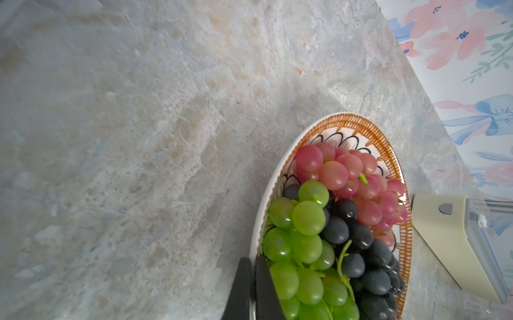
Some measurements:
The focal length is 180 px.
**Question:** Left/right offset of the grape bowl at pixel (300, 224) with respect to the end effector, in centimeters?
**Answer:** 2.7 centimeters to the right, approximately.

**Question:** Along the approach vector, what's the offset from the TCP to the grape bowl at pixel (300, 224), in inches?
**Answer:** Approx. 0.6 inches.

